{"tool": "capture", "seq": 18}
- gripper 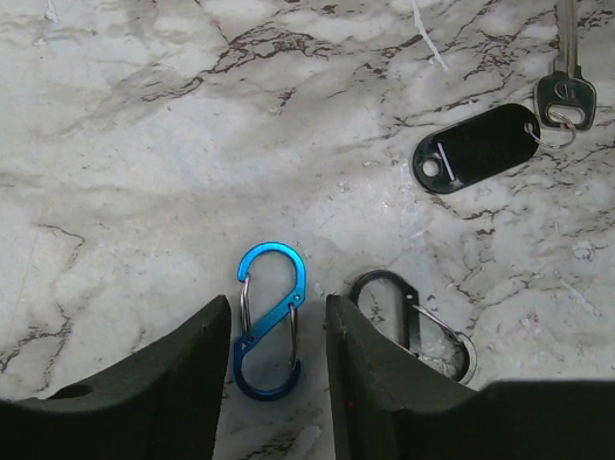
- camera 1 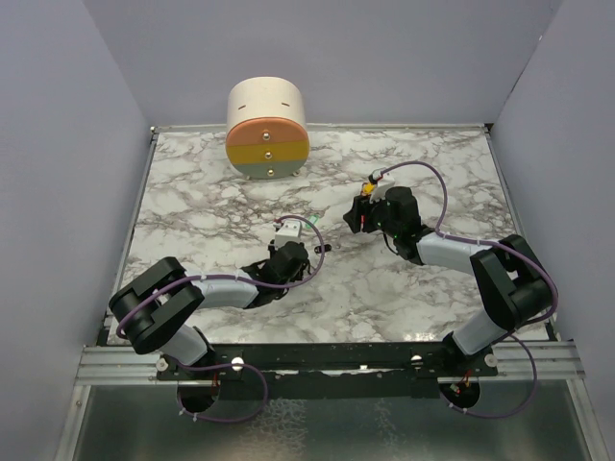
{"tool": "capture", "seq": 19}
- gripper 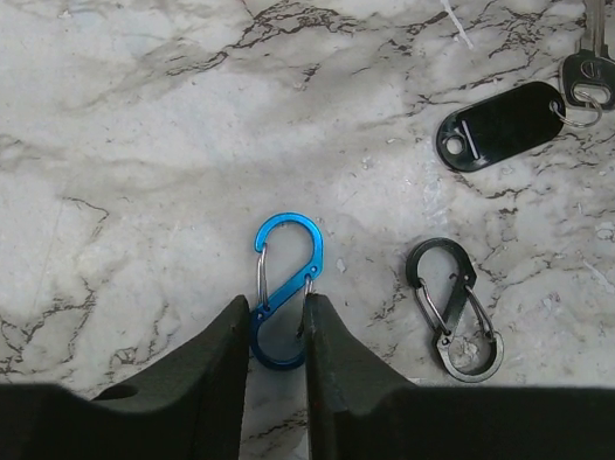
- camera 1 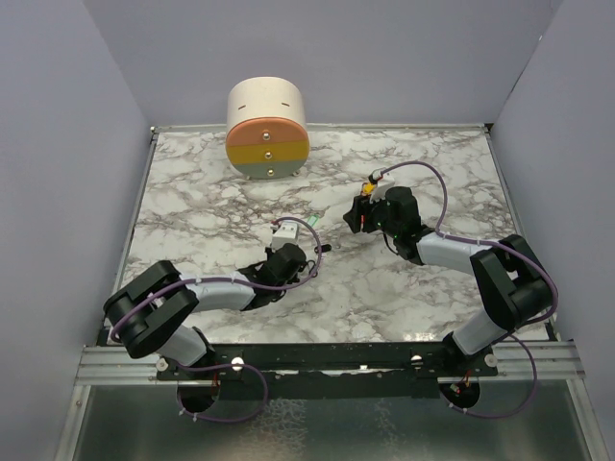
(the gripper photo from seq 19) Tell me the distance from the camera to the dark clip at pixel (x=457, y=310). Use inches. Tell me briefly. Around 6.1 in.
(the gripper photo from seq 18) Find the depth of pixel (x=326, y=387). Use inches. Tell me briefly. 6.0 in from the camera.
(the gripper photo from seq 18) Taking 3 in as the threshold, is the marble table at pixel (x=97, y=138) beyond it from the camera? Yep.
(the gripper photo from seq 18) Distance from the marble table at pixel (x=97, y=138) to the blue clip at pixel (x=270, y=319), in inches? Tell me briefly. Best guess: 3.3 in.
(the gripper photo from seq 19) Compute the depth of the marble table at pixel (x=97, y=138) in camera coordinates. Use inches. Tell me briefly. 5.9 in.
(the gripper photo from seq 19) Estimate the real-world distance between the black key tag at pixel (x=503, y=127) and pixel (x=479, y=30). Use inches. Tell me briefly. The distance is about 1.5 in.
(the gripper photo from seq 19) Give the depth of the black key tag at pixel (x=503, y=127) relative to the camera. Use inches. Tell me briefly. It's 6.4 in away.
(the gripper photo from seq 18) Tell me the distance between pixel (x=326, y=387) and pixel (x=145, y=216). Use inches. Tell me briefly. roughly 3.3 in
